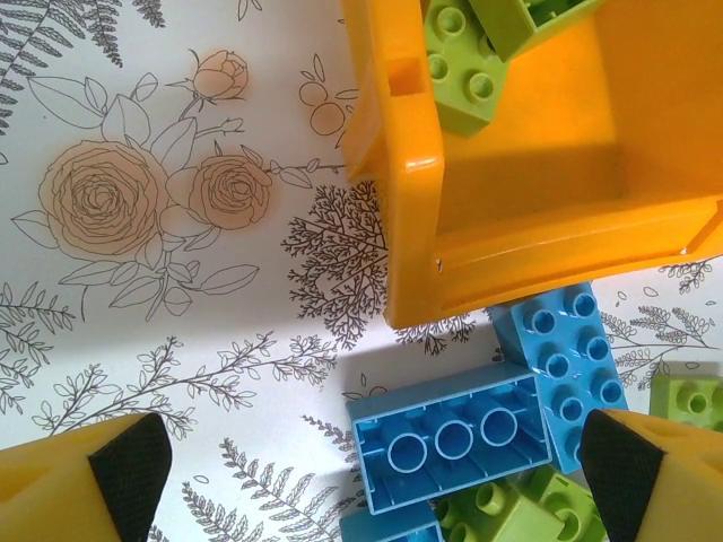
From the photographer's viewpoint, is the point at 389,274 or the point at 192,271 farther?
the point at 192,271

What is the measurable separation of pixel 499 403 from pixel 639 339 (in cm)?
7.4

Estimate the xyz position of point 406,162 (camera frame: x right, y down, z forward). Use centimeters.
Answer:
(0.8, -2.1, 8.4)

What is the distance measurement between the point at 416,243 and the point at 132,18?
0.13 m

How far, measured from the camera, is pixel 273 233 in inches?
6.11

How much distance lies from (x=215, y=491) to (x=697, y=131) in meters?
0.20

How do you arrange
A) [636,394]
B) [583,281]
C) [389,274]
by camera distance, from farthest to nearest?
[636,394]
[583,281]
[389,274]

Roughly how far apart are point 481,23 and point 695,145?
0.08 meters

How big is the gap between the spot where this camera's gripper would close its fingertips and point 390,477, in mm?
64

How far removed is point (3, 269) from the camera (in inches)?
5.58

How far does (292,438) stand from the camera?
157mm

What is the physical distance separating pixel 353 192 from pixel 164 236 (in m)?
0.07

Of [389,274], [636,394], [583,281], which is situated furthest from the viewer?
[636,394]

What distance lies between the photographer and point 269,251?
0.15 meters

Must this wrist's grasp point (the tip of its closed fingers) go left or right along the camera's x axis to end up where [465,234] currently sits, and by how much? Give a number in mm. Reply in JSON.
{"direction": "right", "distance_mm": 27}

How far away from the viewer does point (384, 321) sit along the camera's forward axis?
0.530ft

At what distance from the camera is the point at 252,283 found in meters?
0.15

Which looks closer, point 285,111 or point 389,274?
point 389,274

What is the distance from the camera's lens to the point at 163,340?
150 mm

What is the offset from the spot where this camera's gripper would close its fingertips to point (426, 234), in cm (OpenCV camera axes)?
(1.2, -4.3, 0.9)

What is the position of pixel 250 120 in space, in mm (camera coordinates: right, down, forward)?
(-40, -53, 153)

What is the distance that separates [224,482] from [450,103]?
150mm

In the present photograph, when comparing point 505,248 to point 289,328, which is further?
point 289,328

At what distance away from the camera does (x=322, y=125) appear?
157 millimetres

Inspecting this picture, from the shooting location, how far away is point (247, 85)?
0.15 m

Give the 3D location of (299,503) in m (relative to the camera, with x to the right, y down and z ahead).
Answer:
(-0.024, 0.083, 0.157)

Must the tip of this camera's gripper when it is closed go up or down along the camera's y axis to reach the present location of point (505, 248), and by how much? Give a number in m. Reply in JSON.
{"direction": "up", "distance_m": 0.041}
